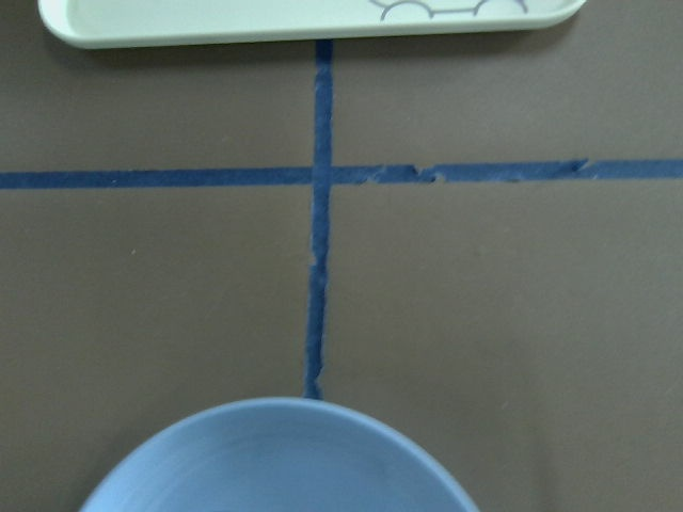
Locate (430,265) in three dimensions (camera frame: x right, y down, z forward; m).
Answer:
(0.044, 0.005, 0.245)

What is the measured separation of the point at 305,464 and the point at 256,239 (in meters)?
0.112

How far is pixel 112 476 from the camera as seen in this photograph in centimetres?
21.2

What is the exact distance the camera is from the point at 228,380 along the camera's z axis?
0.243 m

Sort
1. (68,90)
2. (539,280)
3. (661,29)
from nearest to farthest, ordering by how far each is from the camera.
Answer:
(539,280)
(661,29)
(68,90)

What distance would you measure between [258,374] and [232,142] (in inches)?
4.90

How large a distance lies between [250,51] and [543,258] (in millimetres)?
194

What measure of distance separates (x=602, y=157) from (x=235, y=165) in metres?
0.189

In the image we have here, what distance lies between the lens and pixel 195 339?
24.9 centimetres

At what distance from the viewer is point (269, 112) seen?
0.270 meters

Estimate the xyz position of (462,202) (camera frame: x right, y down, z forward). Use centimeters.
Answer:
(6.1, -2.7, 25.0)

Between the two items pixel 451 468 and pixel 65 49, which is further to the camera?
pixel 65 49

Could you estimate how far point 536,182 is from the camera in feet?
0.817

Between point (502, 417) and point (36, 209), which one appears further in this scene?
point (36, 209)

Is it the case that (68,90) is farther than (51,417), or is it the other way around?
(68,90)

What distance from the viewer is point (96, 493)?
212mm

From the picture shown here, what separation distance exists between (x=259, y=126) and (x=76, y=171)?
0.105m

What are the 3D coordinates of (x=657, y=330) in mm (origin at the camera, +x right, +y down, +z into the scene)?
(147, 35, 230)

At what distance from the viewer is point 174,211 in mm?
263

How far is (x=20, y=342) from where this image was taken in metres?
0.256

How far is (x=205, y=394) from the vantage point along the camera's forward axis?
0.796ft

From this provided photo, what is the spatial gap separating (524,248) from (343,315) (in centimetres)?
9.5

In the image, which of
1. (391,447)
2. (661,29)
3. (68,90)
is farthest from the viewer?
(68,90)
